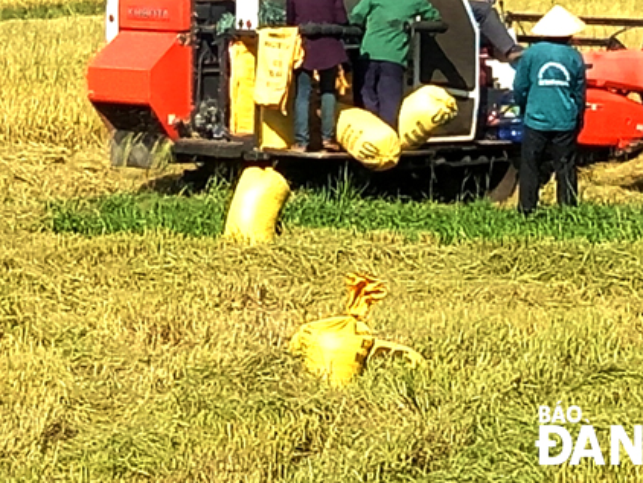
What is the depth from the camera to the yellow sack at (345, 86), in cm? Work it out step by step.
Edge pixels: (343, 67), (345, 104)
True span across the view ≈ 26.5 cm
Span in the image = √((345 - 343)² + (104 - 67)²) = 37 px
Focal length ≈ 1760 px
Depth = focal length × true span / span in the image = 1760 × 26.5 / 37 = 1260.5 cm
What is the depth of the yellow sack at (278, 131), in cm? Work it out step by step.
Edge pixels: (276, 109), (276, 150)
True span across the view ≈ 28.9 cm
Span in the image = 150 - 109 = 41 px
Depth = focal length × true span / span in the image = 1760 × 28.9 / 41 = 1240.6 cm
